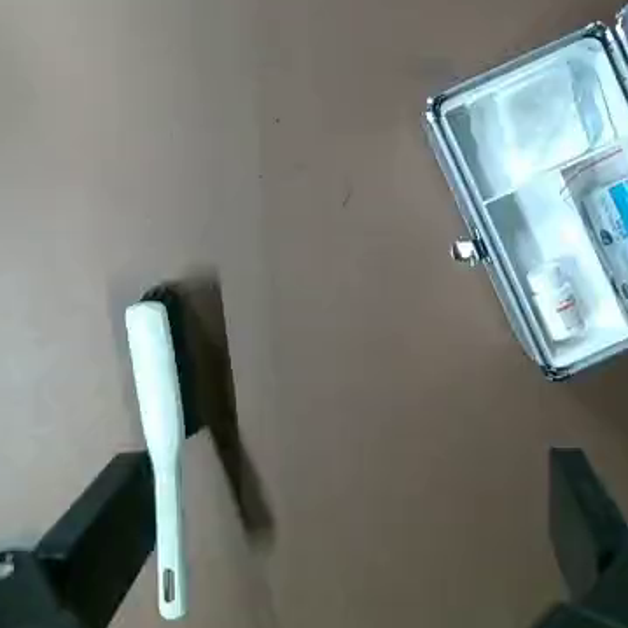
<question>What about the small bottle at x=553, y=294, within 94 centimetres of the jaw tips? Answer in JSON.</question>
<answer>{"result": true}</answer>
